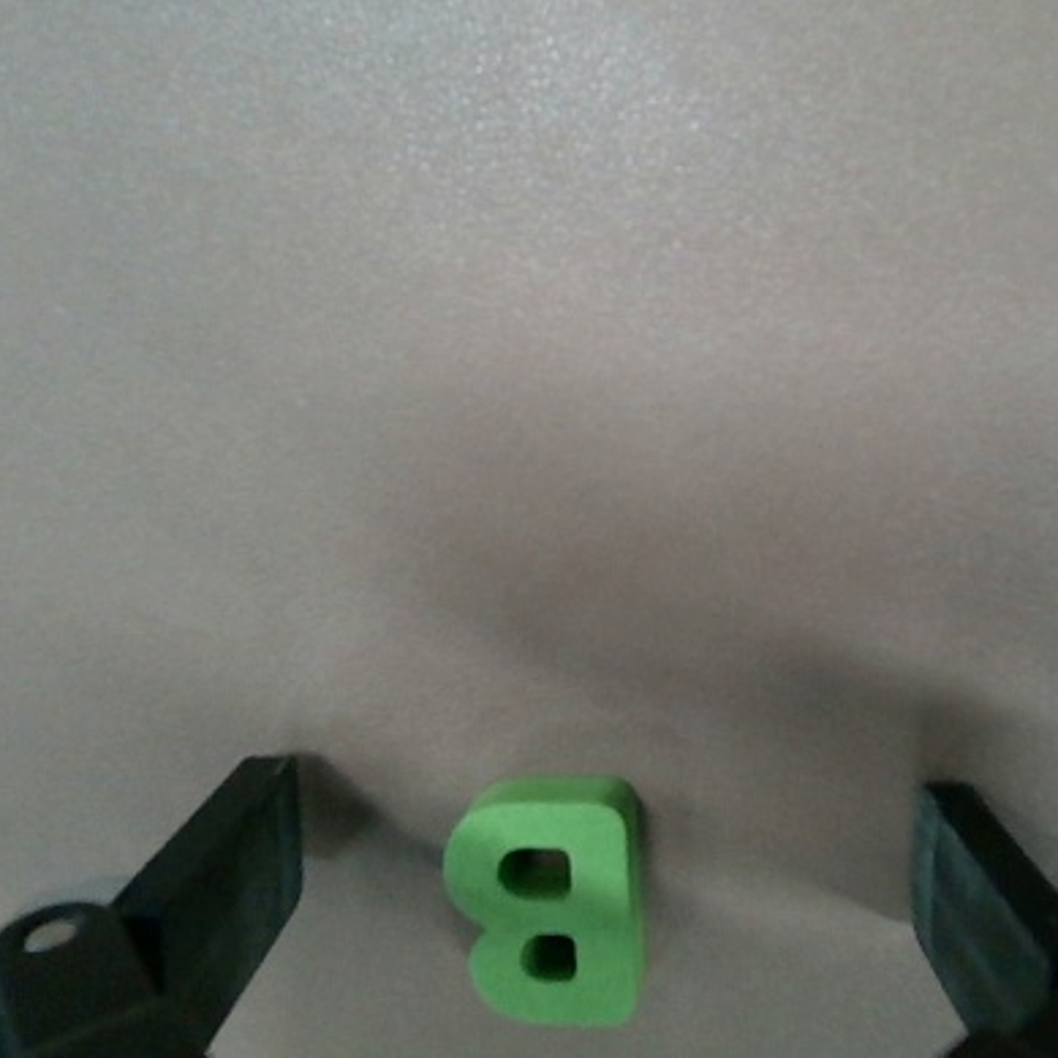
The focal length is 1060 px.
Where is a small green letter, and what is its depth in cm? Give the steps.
Position in the image: (545, 852)
Edge pixels: (459, 907), (641, 898)
Size in pixels = √((641 − 459)² + (907 − 898)²) = 182 px
Actual size ≈ 2.4 cm
Depth = focal length × actual size / size in pixels = 1060 × 2.4 / 182 = 14.0 cm
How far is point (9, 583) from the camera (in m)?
0.147
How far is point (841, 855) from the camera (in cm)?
14.1
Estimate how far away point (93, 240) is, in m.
0.141
